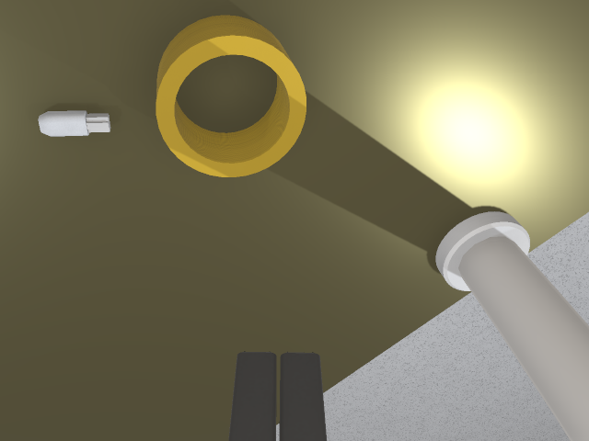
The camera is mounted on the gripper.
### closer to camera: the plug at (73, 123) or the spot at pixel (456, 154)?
The plug at (73, 123) is closer.

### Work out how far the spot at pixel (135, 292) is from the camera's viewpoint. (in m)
About 0.460 m.

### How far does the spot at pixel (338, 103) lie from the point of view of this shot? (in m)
It's roughly 0.389 m from the lens.

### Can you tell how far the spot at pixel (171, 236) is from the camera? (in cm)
Estimated at 43.1 cm.

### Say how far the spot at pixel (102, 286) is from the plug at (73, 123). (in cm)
I'd say 16.8 cm.

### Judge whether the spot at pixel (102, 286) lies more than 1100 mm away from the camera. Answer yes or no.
No.

